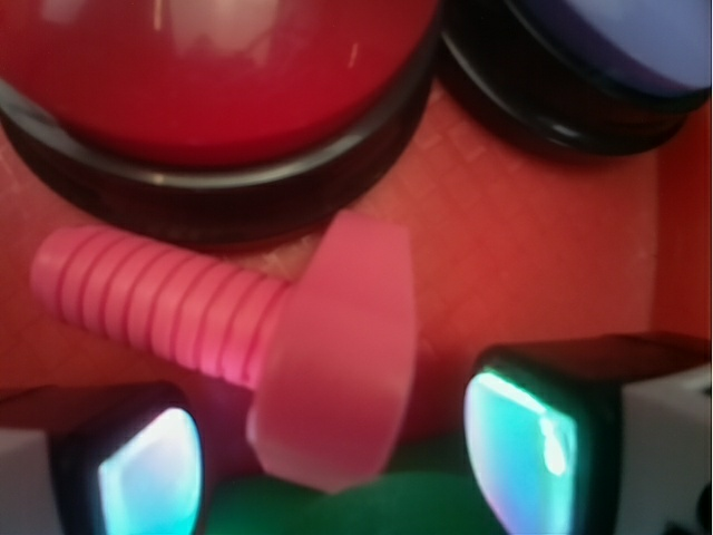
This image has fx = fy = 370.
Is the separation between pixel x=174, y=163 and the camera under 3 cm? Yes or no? No
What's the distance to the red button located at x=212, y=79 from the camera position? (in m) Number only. 0.045
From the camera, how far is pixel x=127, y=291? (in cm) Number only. 6.1
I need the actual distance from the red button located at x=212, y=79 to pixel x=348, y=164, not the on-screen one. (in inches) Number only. 1.0
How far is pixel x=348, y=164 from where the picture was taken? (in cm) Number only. 6.2
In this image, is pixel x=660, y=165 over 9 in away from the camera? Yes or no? No
